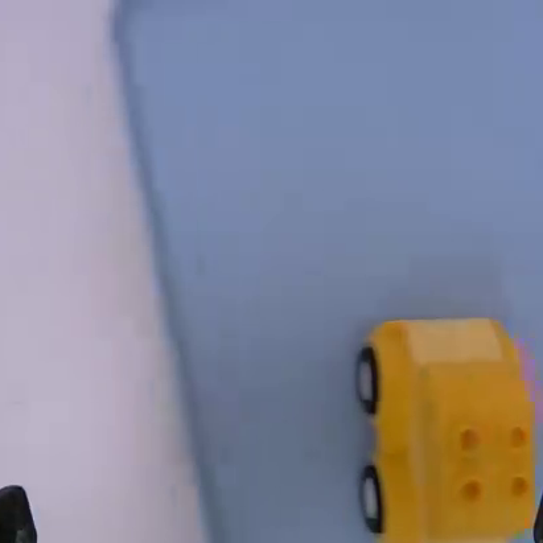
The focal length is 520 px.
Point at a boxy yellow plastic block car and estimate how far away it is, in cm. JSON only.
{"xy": [447, 485], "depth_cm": 17.3}
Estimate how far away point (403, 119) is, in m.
0.236
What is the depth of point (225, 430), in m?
0.225
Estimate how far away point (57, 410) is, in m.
0.221
